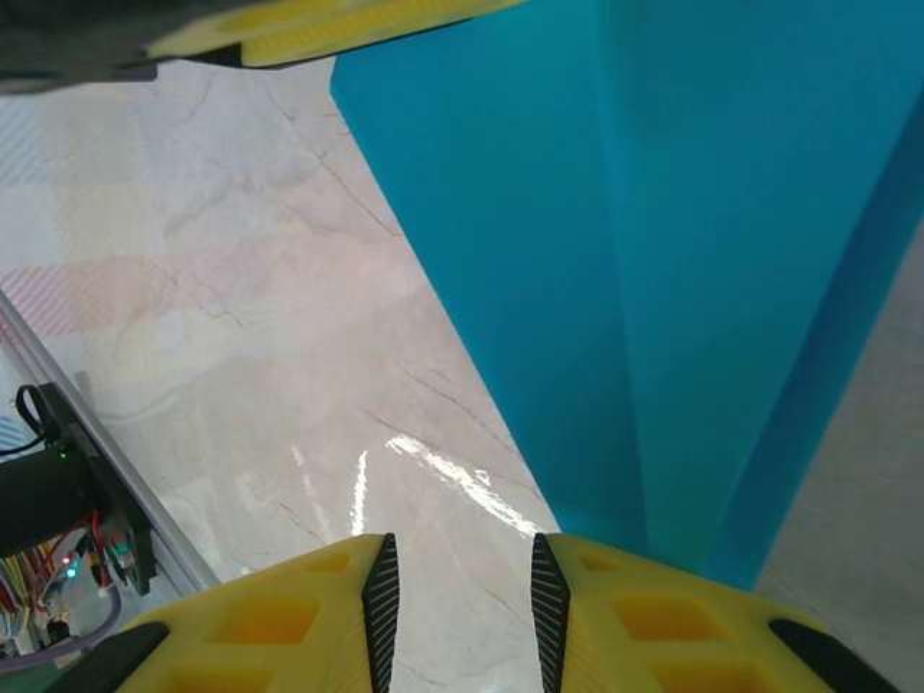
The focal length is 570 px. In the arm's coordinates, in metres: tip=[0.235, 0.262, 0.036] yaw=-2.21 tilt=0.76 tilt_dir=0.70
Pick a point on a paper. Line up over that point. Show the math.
Paper: pixel (693, 217)
Spot straight below the gripper: (555, 497)
Gap right in the image ≈ 0.022 m
Gap up in the image ≈ 0.055 m
Image right, in the arm's axes = (cos(yaw), sin(yaw)) = (cos(-2.21), sin(-2.21)) = (-0.597, -0.803)
Image up, in the arm's axes = (-sin(yaw), cos(yaw)) = (0.803, -0.597)
Move = gap right · image right + gap up · image up = 0.022 · (-0.597, -0.803) + 0.055 · (0.803, -0.597) = (0.031, -0.051) m
Target = tip + move = (0.235, 0.262) + (0.031, -0.051) = (0.266, 0.211) m
Length of the move = √(0.031² + (-0.051)²) = 0.060 m
Already lined up (within 0.02 m)? 0.060 ≥ 0.02, so no
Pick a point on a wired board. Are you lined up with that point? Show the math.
Wired board: pixel (58, 506)
Spot straight below the gripper: (555, 497)
Gap right in the image ≈ -0.370 m
Gap up in the image ≈ -0.148 m
Image right, in the arm's axes = (cos(yaw), sin(yaw)) = (cos(-2.21), sin(-2.21)) = (-0.597, -0.803)
Image up, in the arm's axes = (-sin(yaw), cos(yaw)) = (0.803, -0.597)
Move = gap right · image right + gap up · image up = -0.370 · (-0.597, -0.803) + (-0.148) · (0.803, -0.597) = (0.102, 0.385) m
Target = tip + move = (0.235, 0.262) + (0.102, 0.385) = (0.337, 0.647) m
Length of the move = √(0.102² + 0.385²) = 0.398 m
Lined up (within 0.02 m)? 0.398 ≥ 0.02, so no
